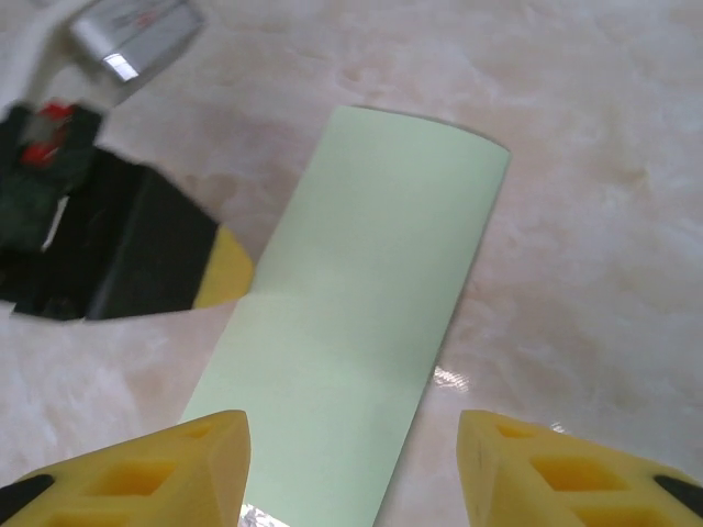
After a 20 cm push forward along its pointing axis, is the end effector still shy of the pale green paper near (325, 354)?
Options: Yes | No
No
Tell me the sideways distance I'd have to cover to line up with the pale green paper.
1.3 cm to the left
